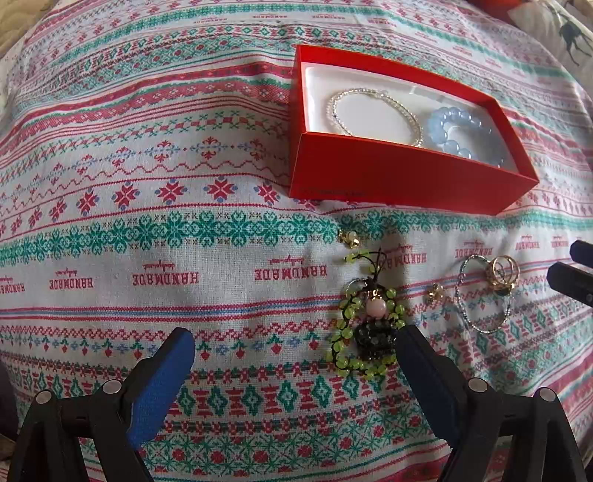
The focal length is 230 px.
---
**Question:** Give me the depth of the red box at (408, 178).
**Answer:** Around 147 mm

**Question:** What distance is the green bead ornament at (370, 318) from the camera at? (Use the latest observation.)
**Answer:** Around 147 mm

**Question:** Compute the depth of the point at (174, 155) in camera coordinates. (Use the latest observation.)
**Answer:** Around 150 mm

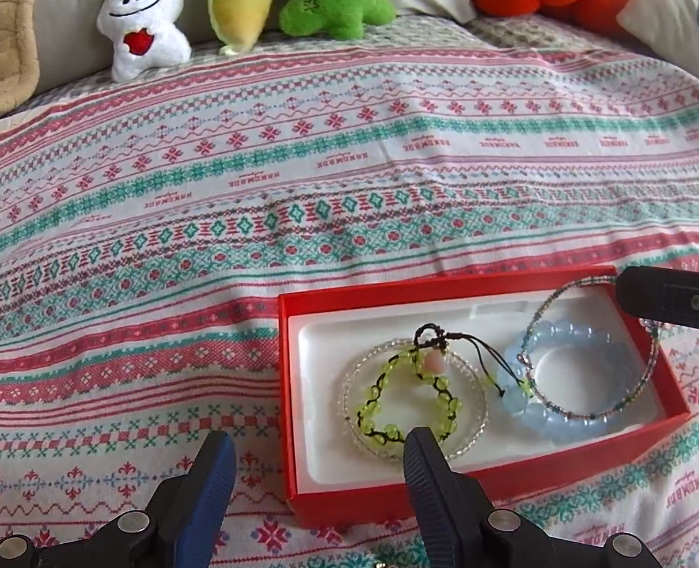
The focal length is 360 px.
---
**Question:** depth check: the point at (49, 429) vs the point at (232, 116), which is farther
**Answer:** The point at (232, 116)

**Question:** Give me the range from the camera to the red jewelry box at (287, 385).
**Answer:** Around 162 mm

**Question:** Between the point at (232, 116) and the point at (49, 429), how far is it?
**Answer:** Around 299 mm

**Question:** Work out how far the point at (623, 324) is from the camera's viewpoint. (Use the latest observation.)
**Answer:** Around 188 mm

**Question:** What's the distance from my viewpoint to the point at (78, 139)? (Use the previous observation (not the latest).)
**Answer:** Around 148 mm

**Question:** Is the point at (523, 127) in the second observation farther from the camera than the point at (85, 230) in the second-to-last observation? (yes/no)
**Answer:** Yes

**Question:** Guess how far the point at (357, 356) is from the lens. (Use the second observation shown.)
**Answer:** Around 189 mm

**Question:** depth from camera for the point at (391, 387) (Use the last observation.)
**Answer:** Around 177 mm

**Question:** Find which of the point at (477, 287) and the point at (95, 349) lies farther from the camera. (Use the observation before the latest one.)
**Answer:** The point at (477, 287)

